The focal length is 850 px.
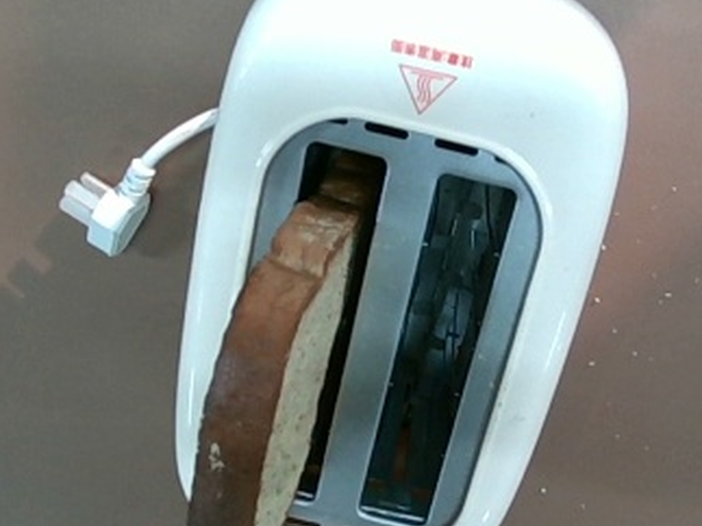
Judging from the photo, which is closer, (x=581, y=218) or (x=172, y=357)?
(x=581, y=218)

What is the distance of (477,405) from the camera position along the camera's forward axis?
0.923 ft

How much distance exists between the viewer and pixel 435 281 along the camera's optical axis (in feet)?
0.912

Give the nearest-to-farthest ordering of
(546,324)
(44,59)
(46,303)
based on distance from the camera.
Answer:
(546,324) < (44,59) < (46,303)

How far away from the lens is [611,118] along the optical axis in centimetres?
24.9

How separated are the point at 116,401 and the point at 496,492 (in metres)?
0.265

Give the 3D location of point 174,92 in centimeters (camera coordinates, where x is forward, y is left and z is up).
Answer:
(42.3, 8.5, 8.3)

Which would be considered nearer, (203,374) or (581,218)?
(581,218)

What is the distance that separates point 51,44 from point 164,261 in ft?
0.388

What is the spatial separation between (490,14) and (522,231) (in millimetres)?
66

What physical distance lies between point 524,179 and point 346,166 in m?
0.068

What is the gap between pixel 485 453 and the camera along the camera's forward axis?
28.4 centimetres

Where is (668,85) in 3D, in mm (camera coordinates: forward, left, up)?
(394, -151, 84)

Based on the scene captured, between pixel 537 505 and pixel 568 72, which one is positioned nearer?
pixel 568 72

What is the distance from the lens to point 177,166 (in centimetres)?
43.3

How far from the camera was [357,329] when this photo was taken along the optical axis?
0.924 feet

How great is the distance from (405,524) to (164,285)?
0.211m

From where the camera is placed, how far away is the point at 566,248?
26.0 centimetres

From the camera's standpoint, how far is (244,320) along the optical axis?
21.5 centimetres

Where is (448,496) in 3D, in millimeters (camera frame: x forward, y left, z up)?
(294, -35, -83)

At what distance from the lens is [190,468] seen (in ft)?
0.993

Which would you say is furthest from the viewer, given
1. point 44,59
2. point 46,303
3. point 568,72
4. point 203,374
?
point 46,303

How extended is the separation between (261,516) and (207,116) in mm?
229
